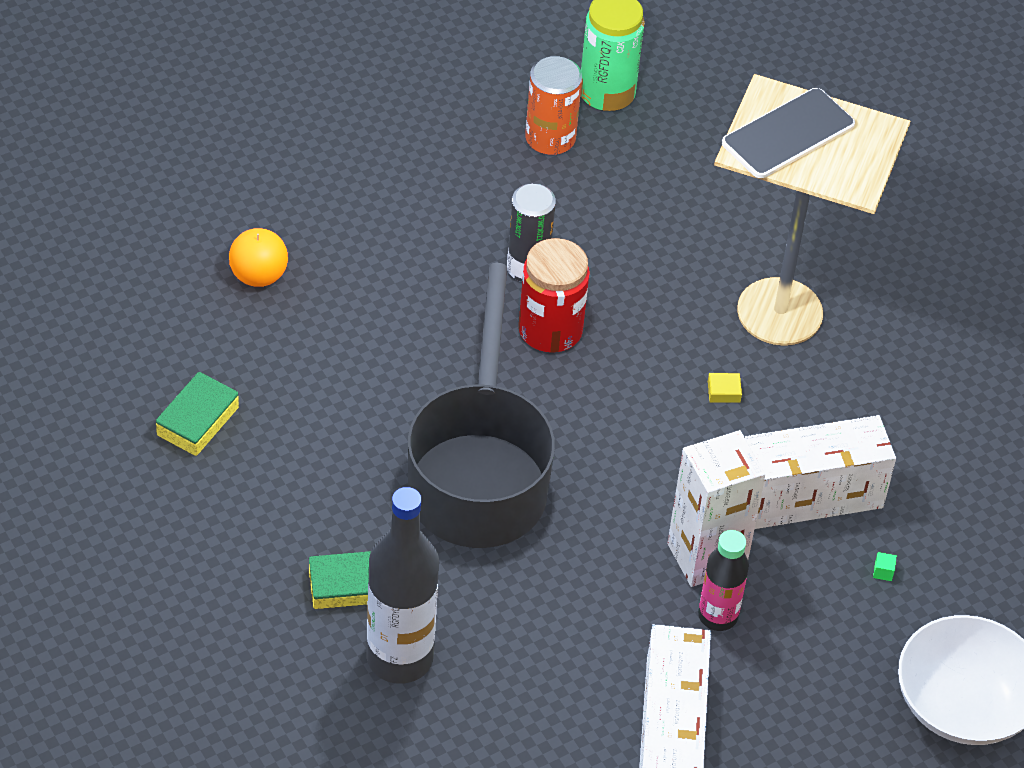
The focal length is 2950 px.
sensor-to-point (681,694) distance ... 3.24m
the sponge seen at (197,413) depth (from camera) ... 3.49m
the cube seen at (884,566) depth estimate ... 3.42m
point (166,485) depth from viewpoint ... 3.46m
